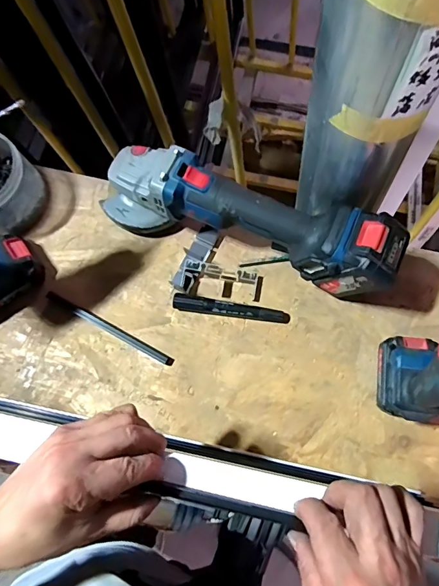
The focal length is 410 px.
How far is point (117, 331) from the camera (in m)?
0.52
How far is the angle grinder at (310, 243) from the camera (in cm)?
49.0
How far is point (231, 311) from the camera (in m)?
0.51
